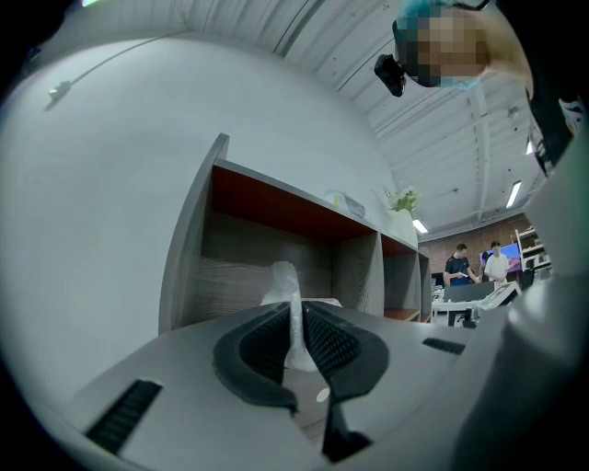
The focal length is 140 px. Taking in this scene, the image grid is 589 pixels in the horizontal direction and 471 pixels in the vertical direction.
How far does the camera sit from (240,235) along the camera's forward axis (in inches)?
9.62

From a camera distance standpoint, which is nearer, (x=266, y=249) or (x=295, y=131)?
(x=266, y=249)

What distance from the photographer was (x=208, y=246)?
211 mm

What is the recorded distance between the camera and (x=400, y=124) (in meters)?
1.125

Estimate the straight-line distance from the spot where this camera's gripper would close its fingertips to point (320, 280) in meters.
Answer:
0.220

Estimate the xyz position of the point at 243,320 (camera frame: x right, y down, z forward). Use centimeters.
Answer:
(-3.0, 5.0, 7.2)

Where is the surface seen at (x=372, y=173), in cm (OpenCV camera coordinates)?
(42.0, -34.1, 66.1)

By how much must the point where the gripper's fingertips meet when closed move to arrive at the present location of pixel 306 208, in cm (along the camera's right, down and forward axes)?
(0.9, -9.3, 8.7)

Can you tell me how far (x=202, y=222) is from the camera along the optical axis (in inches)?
6.07

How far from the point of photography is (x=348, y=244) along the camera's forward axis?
1.036 ft

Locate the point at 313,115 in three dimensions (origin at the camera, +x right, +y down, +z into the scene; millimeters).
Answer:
(82, -538, 501)

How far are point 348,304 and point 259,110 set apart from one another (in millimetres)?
597

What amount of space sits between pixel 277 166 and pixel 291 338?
1.128 ft

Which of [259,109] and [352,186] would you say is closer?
[259,109]

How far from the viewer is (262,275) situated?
25.0 centimetres

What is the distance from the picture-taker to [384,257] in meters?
0.493

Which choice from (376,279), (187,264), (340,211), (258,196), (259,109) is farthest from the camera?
(259,109)

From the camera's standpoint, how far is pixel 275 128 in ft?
1.172

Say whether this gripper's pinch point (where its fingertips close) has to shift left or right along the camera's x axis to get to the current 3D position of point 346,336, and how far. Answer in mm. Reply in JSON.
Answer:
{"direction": "right", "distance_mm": 17}

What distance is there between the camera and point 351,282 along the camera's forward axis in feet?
0.943

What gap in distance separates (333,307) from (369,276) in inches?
7.95

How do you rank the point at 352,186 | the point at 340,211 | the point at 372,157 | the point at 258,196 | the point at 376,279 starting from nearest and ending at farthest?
the point at 258,196 < the point at 340,211 < the point at 376,279 < the point at 352,186 < the point at 372,157

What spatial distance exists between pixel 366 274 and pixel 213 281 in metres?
0.286

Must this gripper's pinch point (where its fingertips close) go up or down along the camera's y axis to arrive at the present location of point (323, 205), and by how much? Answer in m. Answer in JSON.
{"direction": "up", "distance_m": 0.096}

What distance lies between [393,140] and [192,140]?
6.978 feet

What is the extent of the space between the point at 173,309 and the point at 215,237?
154mm

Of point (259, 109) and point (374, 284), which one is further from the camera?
point (259, 109)
